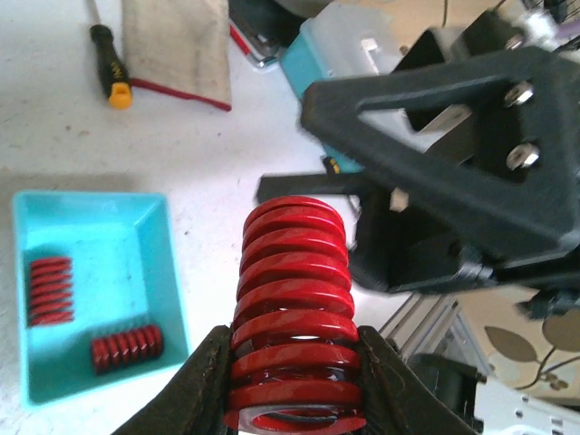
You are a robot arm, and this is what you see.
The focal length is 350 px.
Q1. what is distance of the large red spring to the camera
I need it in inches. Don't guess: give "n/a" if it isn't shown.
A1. Close to 3.3 inches.

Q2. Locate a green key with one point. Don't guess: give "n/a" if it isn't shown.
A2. n/a

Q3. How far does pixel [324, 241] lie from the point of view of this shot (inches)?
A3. Its depth is about 3.7 inches.

